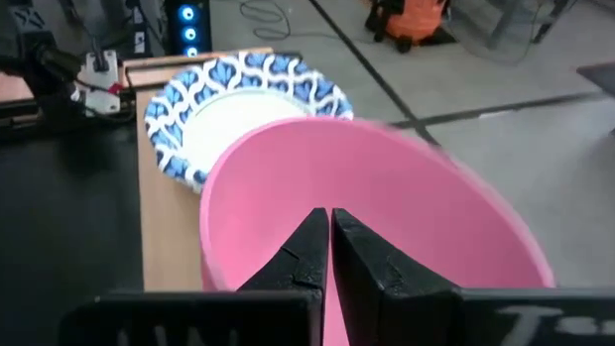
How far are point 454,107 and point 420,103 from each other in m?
0.25

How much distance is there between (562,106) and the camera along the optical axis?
236.2 cm

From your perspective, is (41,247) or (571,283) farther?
(571,283)

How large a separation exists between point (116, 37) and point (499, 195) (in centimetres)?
243.6

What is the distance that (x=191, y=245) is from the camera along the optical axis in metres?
0.25

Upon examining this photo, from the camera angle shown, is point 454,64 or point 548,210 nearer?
point 548,210

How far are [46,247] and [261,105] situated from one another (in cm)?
31.9

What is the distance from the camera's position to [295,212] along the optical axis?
0.19 metres

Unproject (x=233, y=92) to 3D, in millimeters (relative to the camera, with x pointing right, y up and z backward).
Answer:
(-80, 87, -348)

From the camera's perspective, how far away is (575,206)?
1719 millimetres

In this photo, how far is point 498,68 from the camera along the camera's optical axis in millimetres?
2618

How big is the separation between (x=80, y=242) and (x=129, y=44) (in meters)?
1.92

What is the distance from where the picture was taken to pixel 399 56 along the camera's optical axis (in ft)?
8.38

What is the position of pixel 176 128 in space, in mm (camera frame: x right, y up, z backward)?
(-118, 40, -287)

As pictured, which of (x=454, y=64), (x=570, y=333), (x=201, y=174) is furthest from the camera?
(x=454, y=64)

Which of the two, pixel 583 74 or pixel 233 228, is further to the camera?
pixel 583 74

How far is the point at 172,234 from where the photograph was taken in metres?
0.26

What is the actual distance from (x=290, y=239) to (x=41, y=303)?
41.2 cm

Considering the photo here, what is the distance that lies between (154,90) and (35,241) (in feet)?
1.03

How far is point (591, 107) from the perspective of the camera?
7.858 feet

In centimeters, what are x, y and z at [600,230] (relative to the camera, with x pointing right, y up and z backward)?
(149.3, -29.4, -163.0)

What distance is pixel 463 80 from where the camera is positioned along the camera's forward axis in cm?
242.6

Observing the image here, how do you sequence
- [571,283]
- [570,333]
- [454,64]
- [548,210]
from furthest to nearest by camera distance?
[454,64] > [548,210] > [571,283] > [570,333]
